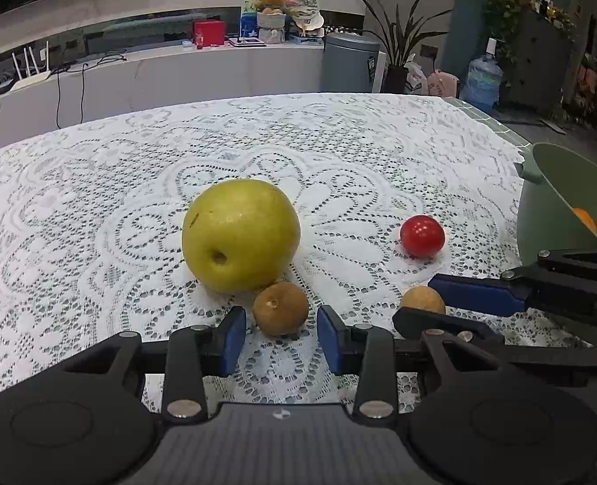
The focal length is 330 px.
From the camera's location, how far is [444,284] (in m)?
0.167

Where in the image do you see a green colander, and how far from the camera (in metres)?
(561,206), 0.147 metres

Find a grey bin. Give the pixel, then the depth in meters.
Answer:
(350, 61), 1.260 meters

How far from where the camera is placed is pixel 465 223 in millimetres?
255

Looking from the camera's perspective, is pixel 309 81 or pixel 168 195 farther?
pixel 309 81

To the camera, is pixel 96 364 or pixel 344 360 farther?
pixel 344 360

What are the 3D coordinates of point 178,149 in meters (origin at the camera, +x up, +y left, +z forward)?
(0.092, 0.118, 0.299)

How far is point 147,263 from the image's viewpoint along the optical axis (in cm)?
19.0

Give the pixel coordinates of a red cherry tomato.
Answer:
(422,235)

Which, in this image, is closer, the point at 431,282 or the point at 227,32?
the point at 431,282

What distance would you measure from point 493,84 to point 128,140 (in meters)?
2.396

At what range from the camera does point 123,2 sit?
1.038 m

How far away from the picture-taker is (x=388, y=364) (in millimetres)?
80

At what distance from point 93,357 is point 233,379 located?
3.10 inches

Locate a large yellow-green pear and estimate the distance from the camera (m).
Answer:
(241, 235), 0.146 m

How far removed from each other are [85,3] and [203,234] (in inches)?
63.74

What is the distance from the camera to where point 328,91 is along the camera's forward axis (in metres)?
1.410

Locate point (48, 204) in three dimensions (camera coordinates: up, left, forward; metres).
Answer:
(0.032, 0.214, 0.221)

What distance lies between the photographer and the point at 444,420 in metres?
0.054

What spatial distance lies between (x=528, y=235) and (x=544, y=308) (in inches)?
3.22

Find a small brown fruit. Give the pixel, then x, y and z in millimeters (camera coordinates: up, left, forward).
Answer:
[281, 309], at (-31, 8, 151)

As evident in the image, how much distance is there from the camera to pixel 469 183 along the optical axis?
1.006 feet
